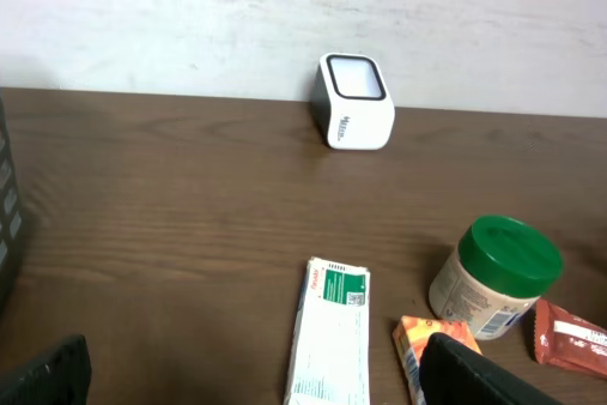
The gripper's remaining advance to be level with the orange packet at pixel [416, 328] is 5.9 inches.
The gripper's remaining advance to be level with the white Panadol box at pixel [328, 381] is 4.4 inches.
The gripper's remaining advance to be level with the barcode at pixel [501, 316] is 6.1 inches.
